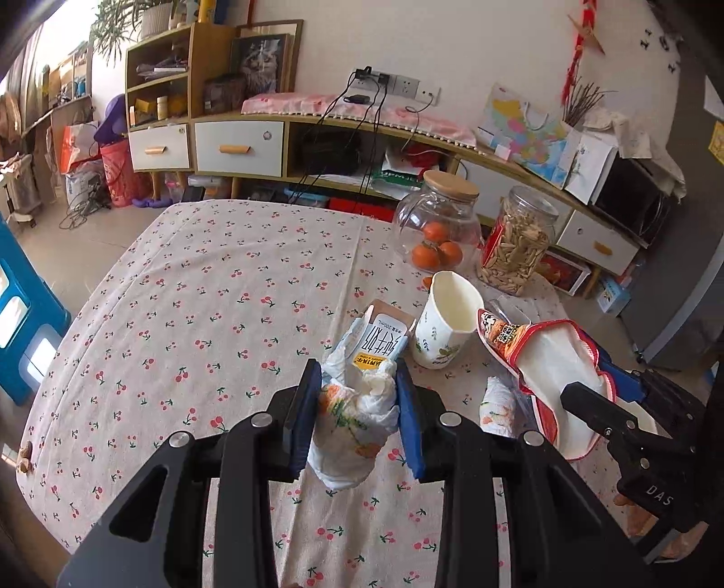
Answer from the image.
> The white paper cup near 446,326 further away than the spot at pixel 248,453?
yes
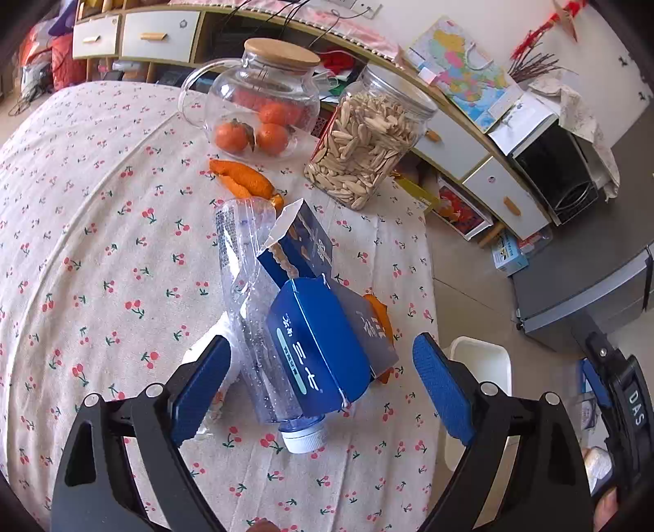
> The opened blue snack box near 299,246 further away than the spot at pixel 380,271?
no
